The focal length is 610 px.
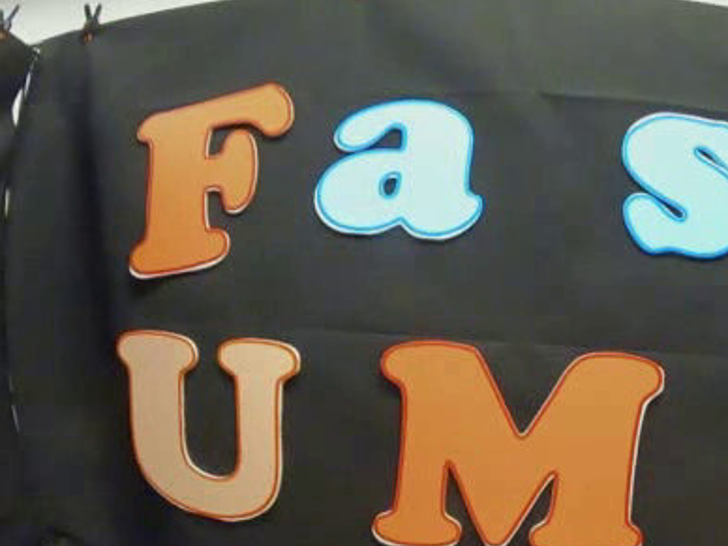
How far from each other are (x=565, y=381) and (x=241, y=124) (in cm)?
65.9

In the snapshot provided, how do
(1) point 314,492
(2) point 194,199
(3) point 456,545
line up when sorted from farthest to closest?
(2) point 194,199, (1) point 314,492, (3) point 456,545

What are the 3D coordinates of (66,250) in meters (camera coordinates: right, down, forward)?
(-0.537, -0.065, 0.991)

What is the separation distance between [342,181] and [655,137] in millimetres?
452

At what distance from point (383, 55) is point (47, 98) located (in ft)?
2.245

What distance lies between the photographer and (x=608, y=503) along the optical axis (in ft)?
2.200

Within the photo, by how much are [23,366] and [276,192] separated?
1.910 feet

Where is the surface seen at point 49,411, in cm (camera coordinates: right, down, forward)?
(-56.7, 25.1, 93.6)

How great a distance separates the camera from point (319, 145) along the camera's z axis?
0.883 m

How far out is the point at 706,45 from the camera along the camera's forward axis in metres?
0.781

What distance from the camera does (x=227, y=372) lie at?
0.847 meters

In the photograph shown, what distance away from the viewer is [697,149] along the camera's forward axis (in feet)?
2.451

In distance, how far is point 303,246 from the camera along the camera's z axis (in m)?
0.852

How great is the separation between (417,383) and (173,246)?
452 mm

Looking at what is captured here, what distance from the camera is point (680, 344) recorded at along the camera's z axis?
27.48 inches

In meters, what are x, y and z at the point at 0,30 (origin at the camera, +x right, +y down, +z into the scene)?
(-0.737, -0.581, 0.951)

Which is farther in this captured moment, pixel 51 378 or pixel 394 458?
pixel 51 378

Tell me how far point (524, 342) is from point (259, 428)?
39.4 cm

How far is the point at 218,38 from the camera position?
98.1 centimetres

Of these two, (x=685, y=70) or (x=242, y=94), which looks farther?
(x=242, y=94)

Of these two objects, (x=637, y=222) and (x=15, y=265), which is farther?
(x=15, y=265)

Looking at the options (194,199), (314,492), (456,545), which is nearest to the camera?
(456,545)

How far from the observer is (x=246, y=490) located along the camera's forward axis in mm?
815
